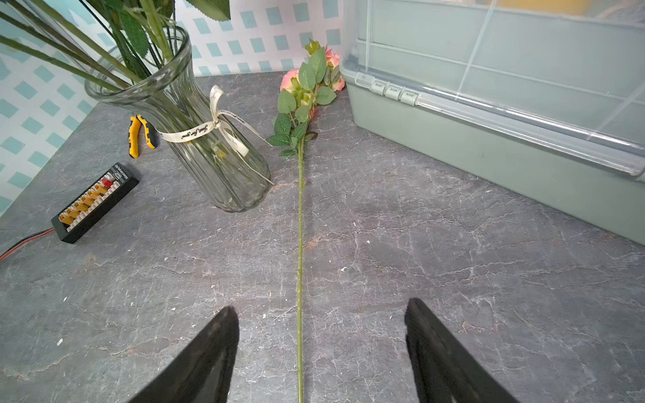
How much deeper does point [280, 316] sit in the image than point [578, 77]? 9.8 centimetres
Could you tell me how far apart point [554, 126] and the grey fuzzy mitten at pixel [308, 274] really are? This image doesn't seem to have a grey fuzzy mitten in it.
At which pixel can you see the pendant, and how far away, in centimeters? This photo doesn't show any pendant.
